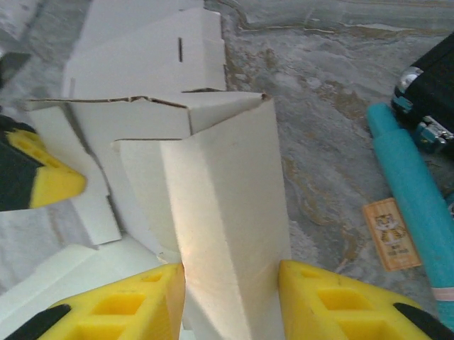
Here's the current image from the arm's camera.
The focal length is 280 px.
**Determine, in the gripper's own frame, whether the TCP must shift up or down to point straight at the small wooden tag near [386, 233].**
down

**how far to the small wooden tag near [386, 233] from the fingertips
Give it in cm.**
20.5 cm

